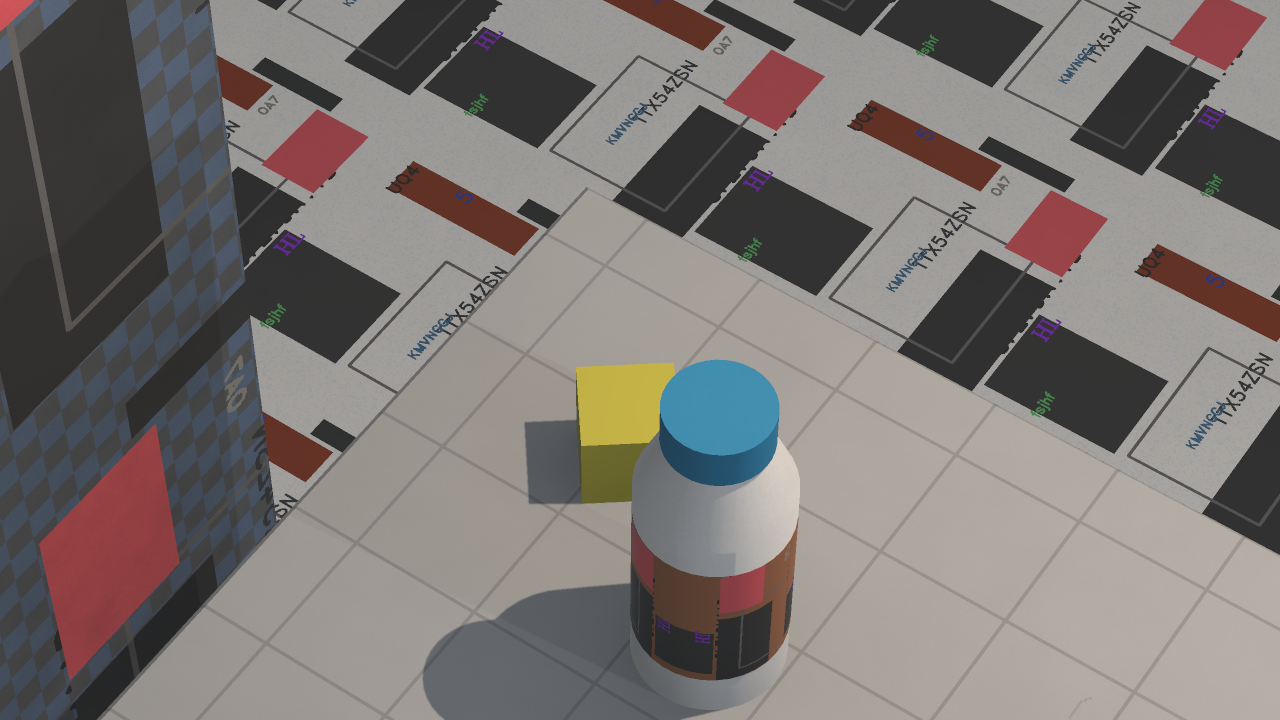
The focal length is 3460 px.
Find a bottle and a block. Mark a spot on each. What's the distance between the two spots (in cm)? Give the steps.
Bottle: at (713, 540), depth ~ 87.8 cm
Block: at (616, 425), depth ~ 96.3 cm
Difference across the image ~ 3.7 cm
Depth difference = 96.3 - 87.8 = 8.5 cm
Distance = sqrt(difference across the image**2 + depth difference**2) = sqrt(3.7**2 + 8.5**2) = 9.3 cm
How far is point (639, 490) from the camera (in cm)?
88.7
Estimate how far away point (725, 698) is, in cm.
93.5
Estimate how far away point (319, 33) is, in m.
2.35
